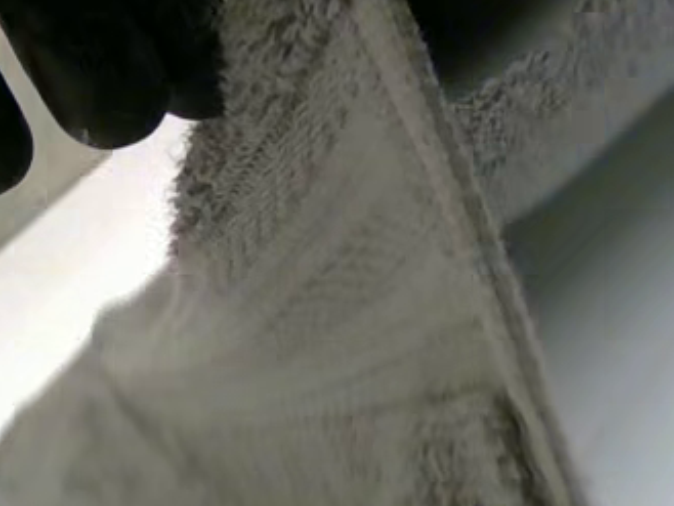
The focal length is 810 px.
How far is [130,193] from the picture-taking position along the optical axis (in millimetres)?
612

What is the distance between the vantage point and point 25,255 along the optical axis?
0.63 meters

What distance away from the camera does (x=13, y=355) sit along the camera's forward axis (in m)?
0.52

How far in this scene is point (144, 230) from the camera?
55.6 cm

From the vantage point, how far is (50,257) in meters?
0.60

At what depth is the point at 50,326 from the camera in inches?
20.57

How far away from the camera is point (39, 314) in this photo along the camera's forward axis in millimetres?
543

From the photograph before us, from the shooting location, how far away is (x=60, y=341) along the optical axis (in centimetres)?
50.3

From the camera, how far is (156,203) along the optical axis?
1.885 ft
